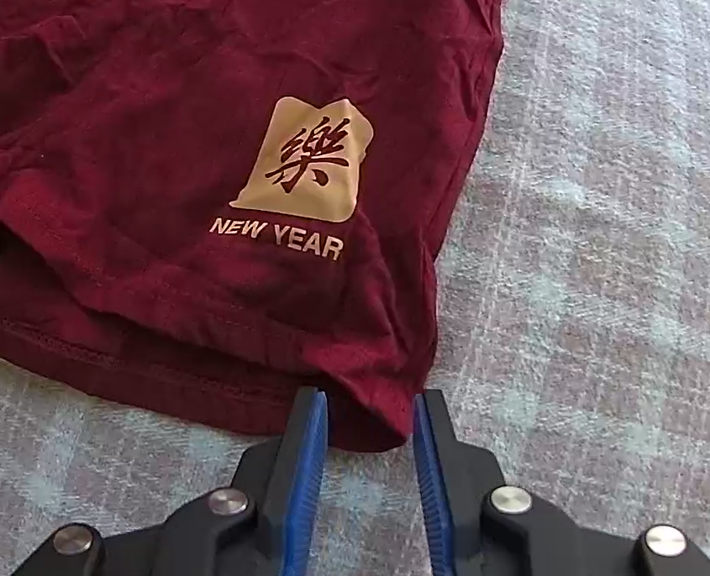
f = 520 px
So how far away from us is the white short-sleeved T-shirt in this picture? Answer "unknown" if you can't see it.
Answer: unknown
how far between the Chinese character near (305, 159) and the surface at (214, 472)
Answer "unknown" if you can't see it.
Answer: distance from the Chinese character near (305, 159) to the surface at (214, 472) is roughly 3.7 inches
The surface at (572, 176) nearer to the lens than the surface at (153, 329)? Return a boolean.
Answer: false
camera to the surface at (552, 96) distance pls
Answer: The camera is separated from the surface at (552, 96) by 6.8 inches.
